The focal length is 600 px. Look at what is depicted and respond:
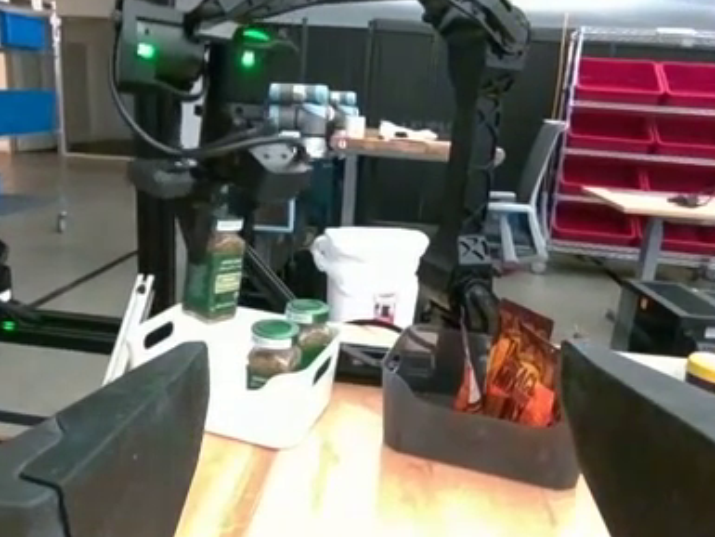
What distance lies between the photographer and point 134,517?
76 millimetres

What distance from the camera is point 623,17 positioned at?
4.696 metres

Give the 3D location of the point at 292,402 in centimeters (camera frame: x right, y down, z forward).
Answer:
(-6.1, 12.3, 55.3)

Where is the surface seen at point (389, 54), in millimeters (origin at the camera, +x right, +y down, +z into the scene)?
(180, -1258, 3548)

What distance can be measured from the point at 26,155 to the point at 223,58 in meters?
5.110

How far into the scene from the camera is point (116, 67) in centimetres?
47.1

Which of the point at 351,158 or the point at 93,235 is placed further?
the point at 93,235

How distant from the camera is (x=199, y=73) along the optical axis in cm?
50.1

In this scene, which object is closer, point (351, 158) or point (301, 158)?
point (301, 158)

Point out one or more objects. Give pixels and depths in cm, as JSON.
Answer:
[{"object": "white tray", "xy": [257, 420], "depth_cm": 56.3}]

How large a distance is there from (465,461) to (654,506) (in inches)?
19.56

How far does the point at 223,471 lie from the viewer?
1.717 feet

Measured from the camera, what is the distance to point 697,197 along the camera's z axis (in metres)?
3.489

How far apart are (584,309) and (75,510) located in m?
3.589

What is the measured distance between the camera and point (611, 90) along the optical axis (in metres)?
3.837

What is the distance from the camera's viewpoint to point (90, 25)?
4.620 meters

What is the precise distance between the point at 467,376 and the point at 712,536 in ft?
1.810
